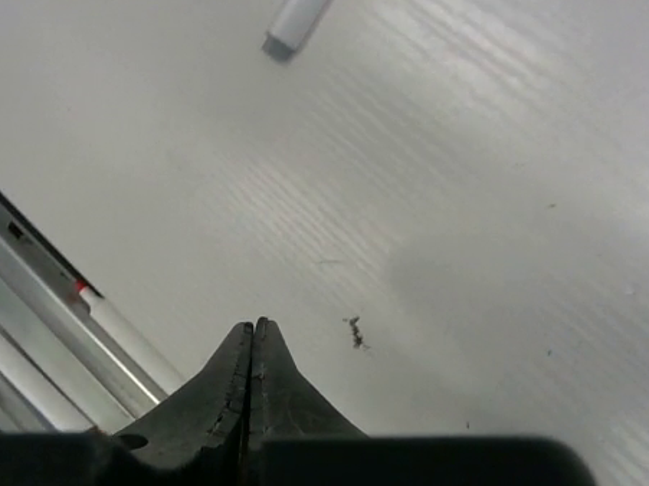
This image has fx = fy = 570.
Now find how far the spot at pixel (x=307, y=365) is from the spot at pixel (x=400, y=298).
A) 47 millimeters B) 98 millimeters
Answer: A
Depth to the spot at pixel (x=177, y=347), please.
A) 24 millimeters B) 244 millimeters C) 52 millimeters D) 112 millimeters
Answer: B
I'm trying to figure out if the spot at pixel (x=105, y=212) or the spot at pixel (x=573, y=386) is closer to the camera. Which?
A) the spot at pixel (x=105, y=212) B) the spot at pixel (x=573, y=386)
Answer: B
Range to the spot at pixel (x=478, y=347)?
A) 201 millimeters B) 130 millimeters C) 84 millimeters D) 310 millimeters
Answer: A
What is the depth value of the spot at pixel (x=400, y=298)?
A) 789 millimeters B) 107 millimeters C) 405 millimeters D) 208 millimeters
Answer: D
